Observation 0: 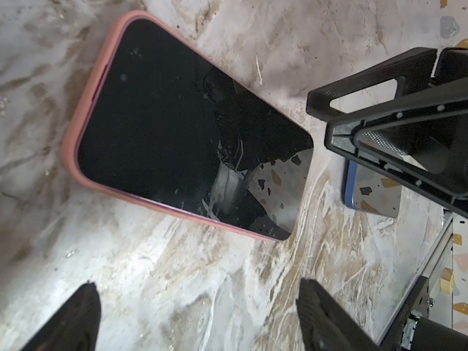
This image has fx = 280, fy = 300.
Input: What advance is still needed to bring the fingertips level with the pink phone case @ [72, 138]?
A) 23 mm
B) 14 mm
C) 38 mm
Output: C)
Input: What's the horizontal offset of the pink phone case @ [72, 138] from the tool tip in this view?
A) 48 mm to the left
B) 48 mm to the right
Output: A)
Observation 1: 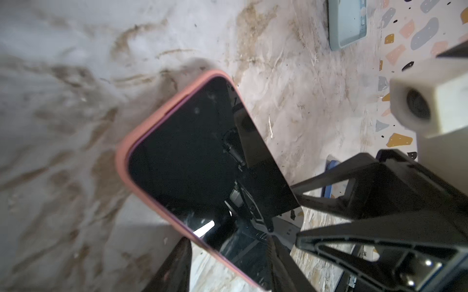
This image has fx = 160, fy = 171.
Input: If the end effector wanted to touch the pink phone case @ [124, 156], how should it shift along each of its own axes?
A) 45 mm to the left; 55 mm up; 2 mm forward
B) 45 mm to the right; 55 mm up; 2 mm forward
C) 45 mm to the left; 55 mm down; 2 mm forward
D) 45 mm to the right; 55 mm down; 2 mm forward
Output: A)
